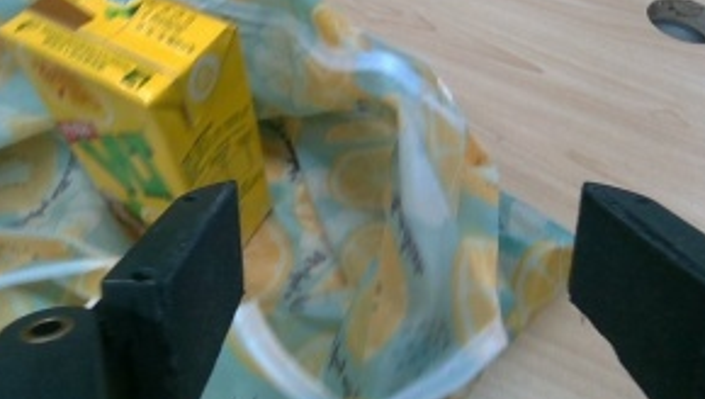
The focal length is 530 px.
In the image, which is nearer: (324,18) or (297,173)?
(324,18)

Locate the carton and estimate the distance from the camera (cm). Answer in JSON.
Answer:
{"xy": [139, 83], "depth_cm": 14.8}

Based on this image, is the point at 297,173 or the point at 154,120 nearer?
the point at 154,120

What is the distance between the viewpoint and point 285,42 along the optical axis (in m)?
0.228

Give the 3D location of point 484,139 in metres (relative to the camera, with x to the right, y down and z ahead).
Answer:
(0.070, -0.032, 0.278)

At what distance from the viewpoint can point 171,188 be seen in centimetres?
18.4

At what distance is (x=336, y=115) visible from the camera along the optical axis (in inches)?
10.26

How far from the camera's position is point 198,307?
0.260 ft

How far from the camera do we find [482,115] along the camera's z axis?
28.7cm

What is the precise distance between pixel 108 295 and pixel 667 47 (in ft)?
1.179

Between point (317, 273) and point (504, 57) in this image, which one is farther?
point (504, 57)

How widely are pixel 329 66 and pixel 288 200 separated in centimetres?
6.7

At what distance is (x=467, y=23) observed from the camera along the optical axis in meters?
0.334

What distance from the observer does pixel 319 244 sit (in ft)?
0.784

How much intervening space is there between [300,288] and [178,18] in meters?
0.118

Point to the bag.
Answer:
(382,256)

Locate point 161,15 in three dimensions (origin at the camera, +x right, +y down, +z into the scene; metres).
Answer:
(-0.059, -0.057, 0.161)

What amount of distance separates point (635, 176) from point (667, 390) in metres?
0.215

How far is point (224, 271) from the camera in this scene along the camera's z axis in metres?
0.093
